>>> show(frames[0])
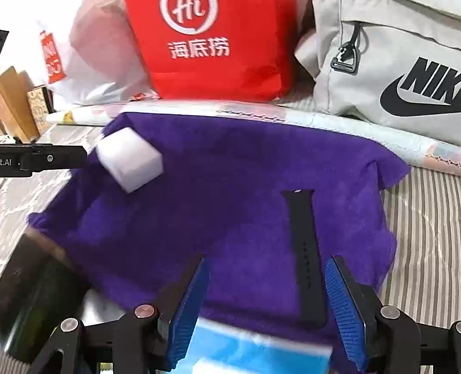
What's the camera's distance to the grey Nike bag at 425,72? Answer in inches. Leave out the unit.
8.0
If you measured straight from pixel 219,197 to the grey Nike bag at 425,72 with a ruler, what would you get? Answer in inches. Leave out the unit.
10.2
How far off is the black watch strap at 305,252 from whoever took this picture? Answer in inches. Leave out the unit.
8.4
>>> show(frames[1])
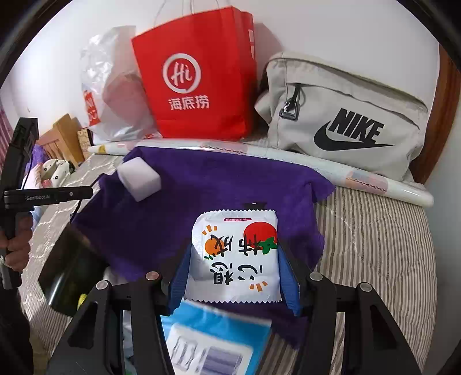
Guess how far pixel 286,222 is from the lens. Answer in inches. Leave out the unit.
8.1
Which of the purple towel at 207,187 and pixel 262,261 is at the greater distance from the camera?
purple towel at 207,187
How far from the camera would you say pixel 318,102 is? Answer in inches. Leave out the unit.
8.8
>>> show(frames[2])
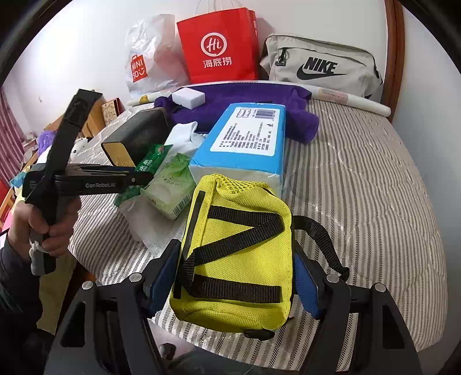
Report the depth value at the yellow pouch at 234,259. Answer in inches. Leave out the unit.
3.8
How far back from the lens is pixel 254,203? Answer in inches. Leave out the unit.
4.5
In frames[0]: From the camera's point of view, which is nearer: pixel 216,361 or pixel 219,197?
pixel 216,361
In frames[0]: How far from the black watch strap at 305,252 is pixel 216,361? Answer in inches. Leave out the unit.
4.8
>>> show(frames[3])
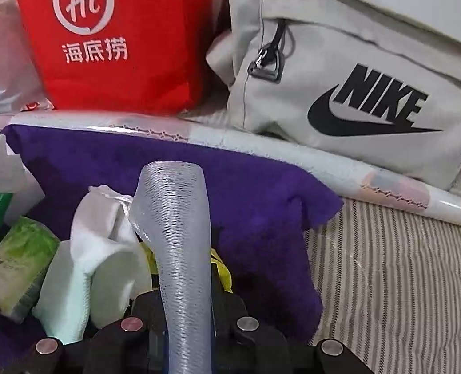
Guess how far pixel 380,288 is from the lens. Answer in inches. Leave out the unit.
7.6
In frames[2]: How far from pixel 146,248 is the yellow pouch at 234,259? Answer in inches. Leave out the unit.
5.1
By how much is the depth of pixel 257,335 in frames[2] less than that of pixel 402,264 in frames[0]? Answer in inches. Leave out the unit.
4.6
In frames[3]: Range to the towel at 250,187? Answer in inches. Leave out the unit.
8.5
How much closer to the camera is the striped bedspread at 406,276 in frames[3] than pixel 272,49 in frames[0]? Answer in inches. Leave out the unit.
3.9
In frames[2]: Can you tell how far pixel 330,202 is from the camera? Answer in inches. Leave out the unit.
7.4
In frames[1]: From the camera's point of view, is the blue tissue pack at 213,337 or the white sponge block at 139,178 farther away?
white sponge block
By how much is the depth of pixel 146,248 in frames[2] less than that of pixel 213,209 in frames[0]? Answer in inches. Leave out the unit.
3.3
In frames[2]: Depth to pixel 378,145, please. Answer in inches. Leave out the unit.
9.9
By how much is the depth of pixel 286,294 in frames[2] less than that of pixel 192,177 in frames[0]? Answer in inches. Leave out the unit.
8.3
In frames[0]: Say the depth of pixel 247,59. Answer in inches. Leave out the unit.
12.6
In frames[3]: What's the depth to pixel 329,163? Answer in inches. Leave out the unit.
9.2
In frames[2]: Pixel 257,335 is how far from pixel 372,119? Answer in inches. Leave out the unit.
19.6
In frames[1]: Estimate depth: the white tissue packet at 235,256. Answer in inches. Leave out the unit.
3.9
